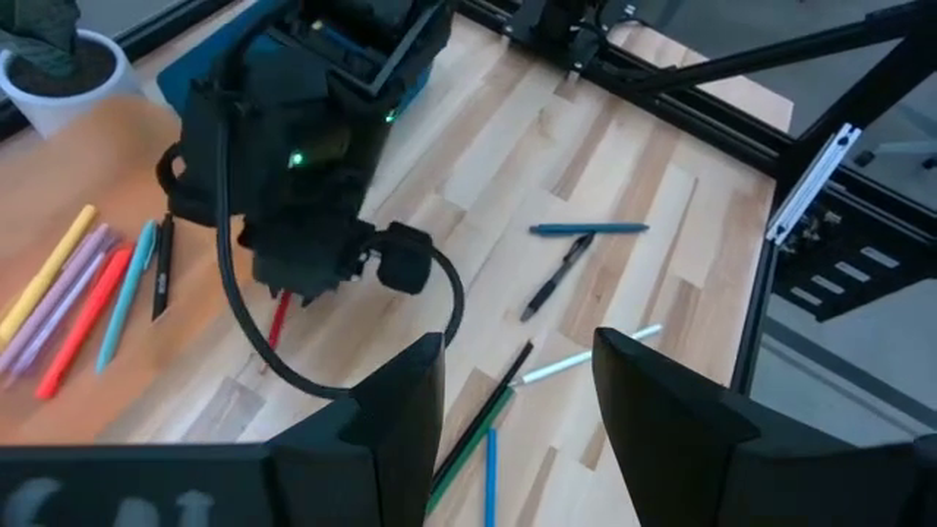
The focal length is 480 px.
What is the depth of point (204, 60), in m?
0.477
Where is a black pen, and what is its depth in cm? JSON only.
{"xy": [583, 240], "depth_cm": 51.8}
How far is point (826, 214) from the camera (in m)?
0.647
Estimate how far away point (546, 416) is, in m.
0.421
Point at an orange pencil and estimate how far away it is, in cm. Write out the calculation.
Pixel: (98, 297)
Endpoints: (40, 399), (129, 246)
Size in the image = √((129 - 40)² + (399 - 246)²) = 177 px
Physical size ≈ 13.4 cm
Depth = focal length × physical size / size in the image = 480 × 13.4 / 177 = 36.3 cm
